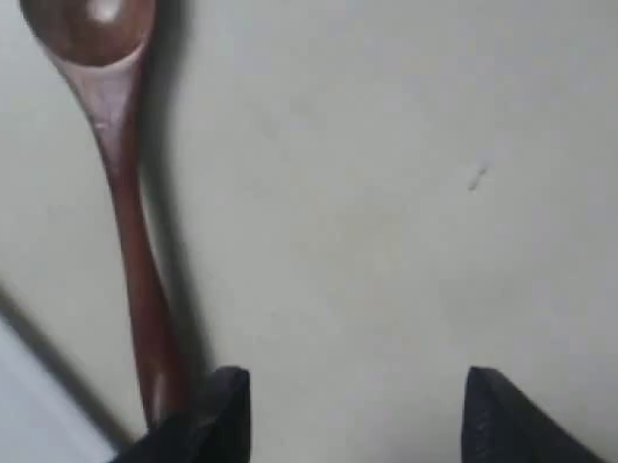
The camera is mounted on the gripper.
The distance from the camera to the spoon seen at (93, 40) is 16.1 cm.
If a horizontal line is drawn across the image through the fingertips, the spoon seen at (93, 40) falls above it.
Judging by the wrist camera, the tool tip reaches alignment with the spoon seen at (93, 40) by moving up.
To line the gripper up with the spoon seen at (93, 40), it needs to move 7.3 cm to the left.
